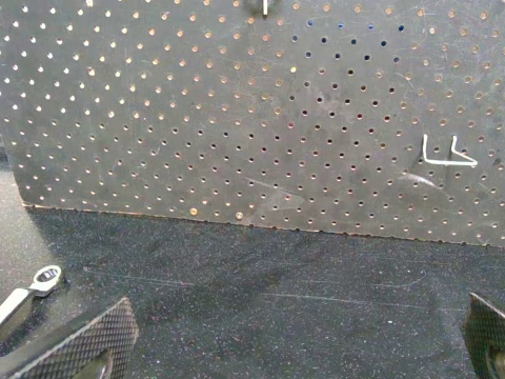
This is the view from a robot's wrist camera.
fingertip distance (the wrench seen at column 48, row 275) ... 310mm.
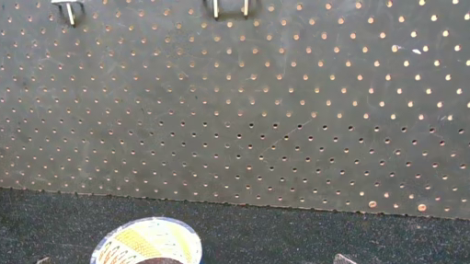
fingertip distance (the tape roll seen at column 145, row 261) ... 219mm.
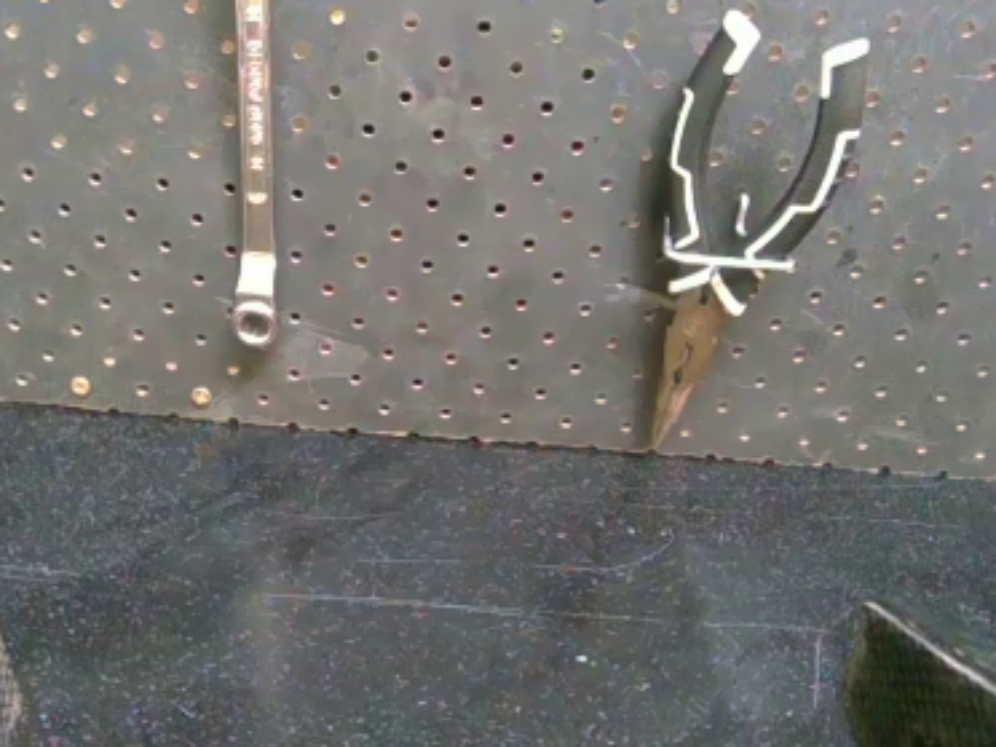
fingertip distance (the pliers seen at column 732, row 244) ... 277mm.
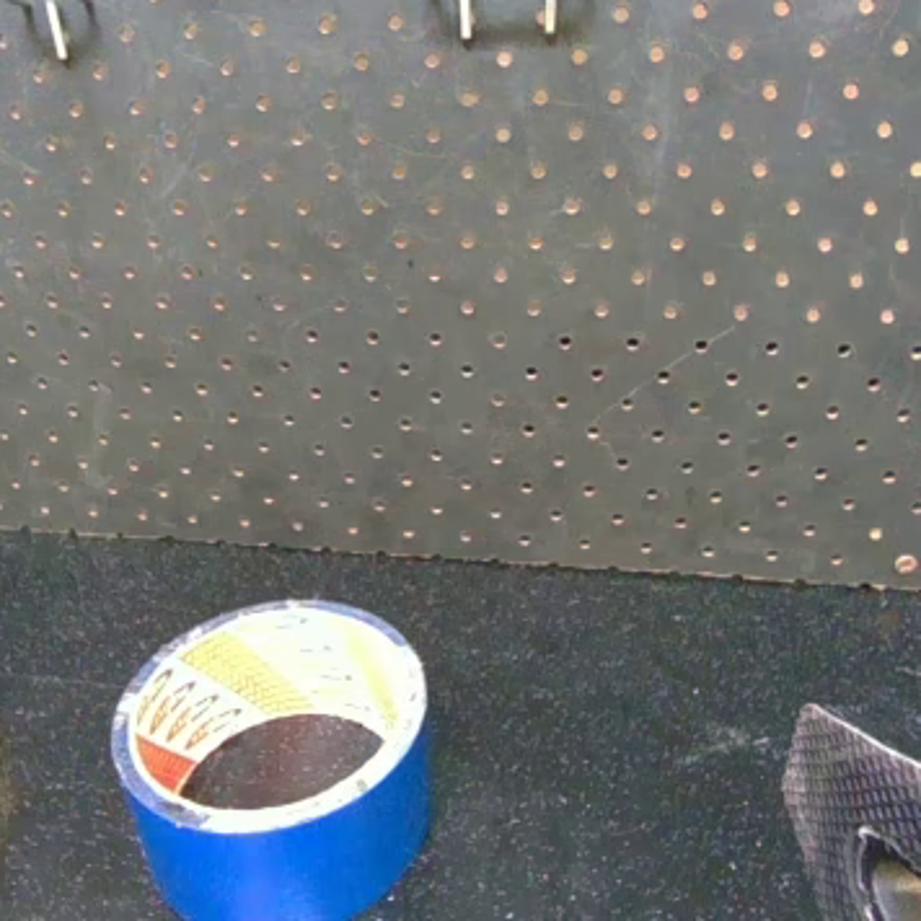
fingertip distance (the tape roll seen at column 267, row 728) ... 219mm.
